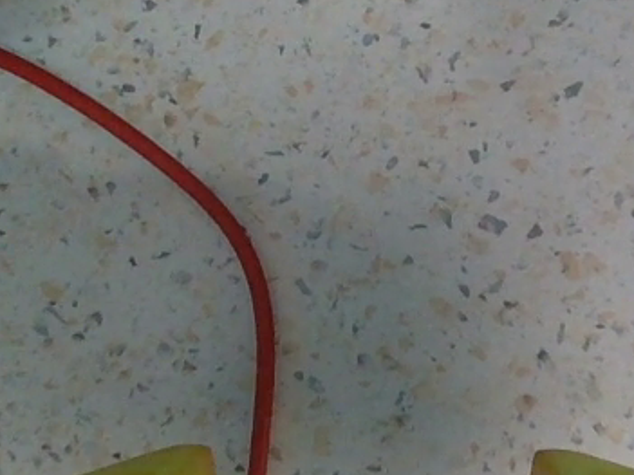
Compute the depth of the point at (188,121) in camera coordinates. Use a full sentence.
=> From where the picture was taken, the point at (188,121) is about 12.9 centimeters away.
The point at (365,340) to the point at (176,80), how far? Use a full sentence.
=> distance from the point at (365,340) to the point at (176,80) is roughly 5.8 centimeters
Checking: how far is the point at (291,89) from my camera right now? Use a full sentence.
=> The z-distance from the camera to the point at (291,89) is 12.7 centimeters.
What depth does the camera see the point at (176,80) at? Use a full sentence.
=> From the viewpoint of this photo, the point at (176,80) is 12.9 centimeters away.
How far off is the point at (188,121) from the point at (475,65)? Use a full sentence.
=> In the real scene, the point at (475,65) and the point at (188,121) are separated by 5.3 centimeters, point to point.
